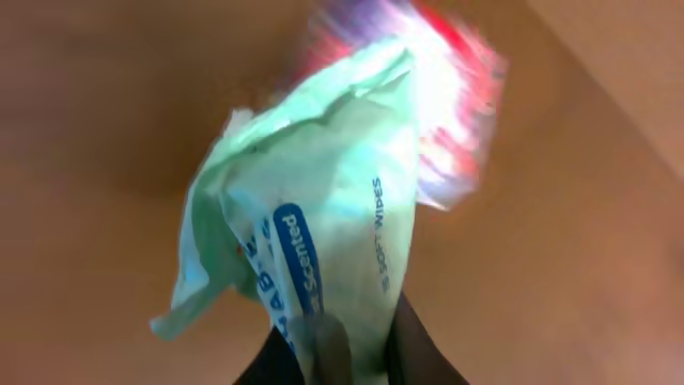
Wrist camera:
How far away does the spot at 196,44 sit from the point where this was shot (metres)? ~0.252 m
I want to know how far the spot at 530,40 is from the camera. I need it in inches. ~13.9 in
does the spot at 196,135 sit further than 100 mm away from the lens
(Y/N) Y
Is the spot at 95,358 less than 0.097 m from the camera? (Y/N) N
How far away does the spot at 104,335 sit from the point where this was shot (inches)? ~7.8 in
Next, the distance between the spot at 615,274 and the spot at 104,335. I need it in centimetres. ~40.7 cm
